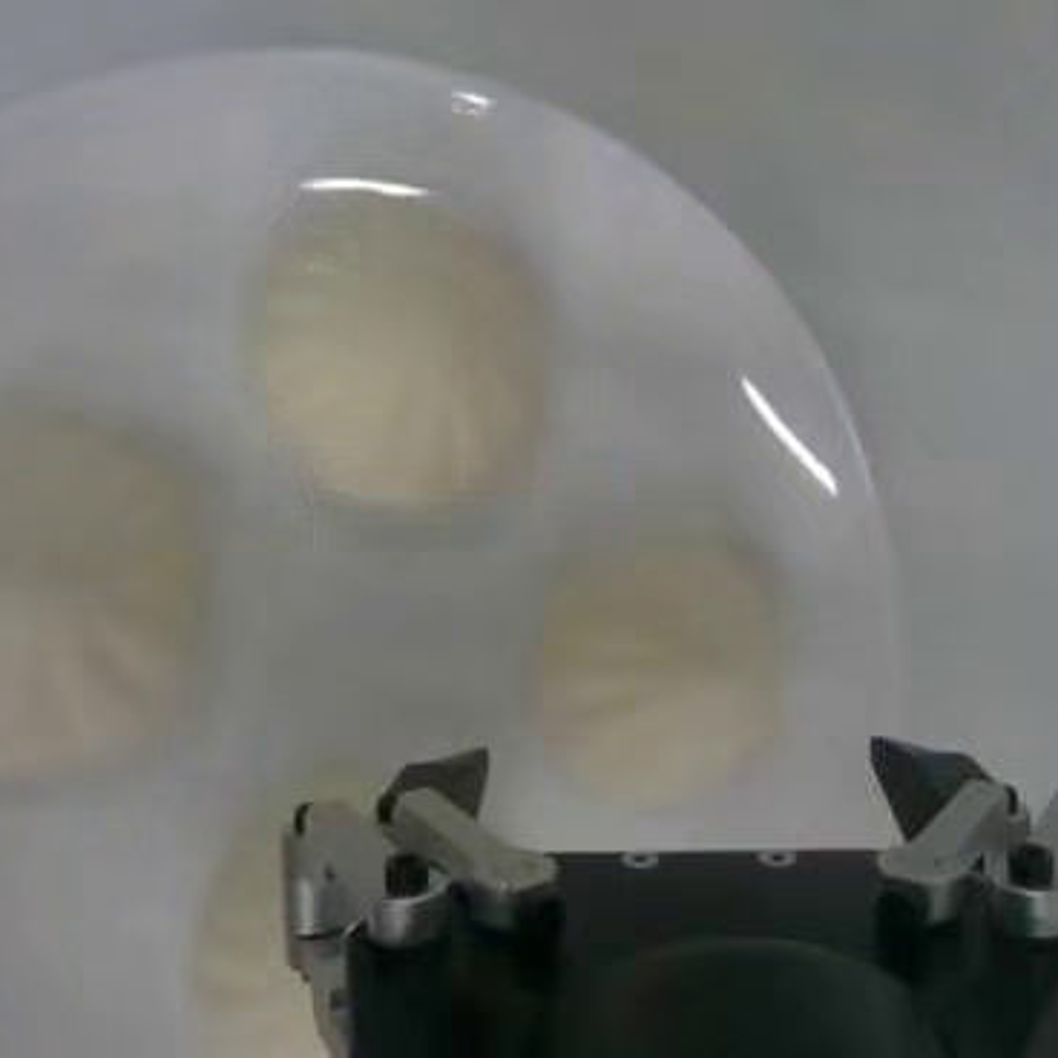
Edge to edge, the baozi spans 7.7cm.
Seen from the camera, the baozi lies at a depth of 29.6cm.
